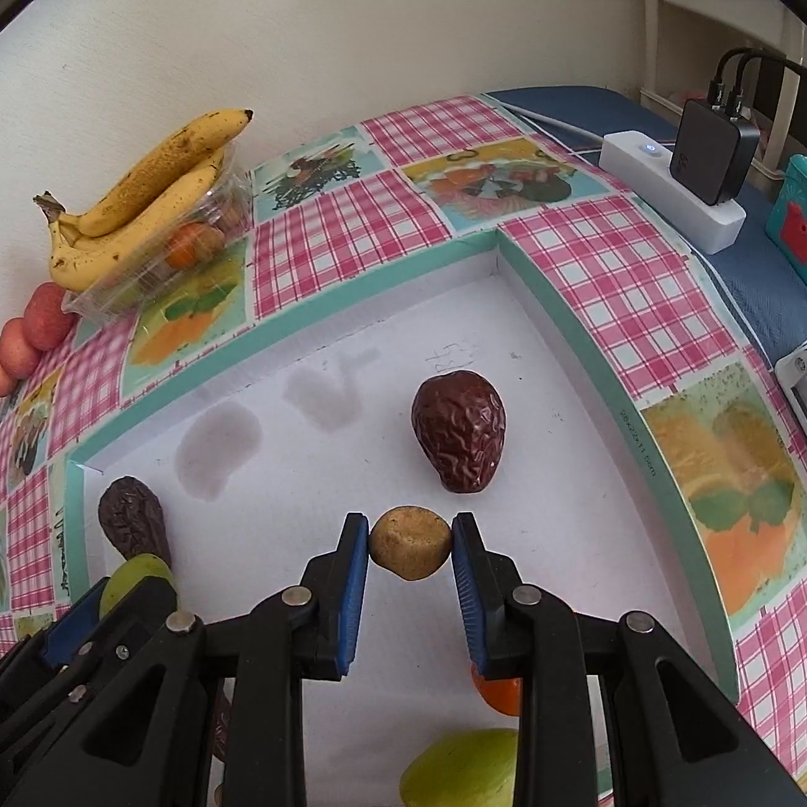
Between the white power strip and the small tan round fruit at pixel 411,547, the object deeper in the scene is the white power strip.
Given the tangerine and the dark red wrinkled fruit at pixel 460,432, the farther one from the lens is the dark red wrinkled fruit.
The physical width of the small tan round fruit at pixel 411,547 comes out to 0.025 m.
